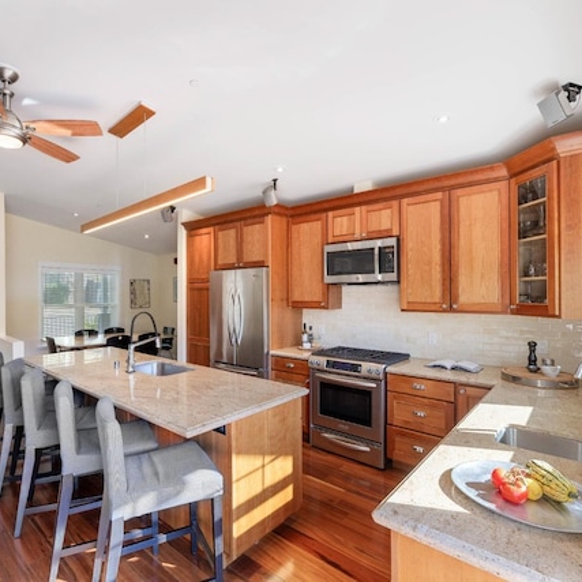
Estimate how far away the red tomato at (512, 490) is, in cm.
108.5
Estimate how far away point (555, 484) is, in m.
1.086
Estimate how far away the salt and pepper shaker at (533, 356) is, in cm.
269.5
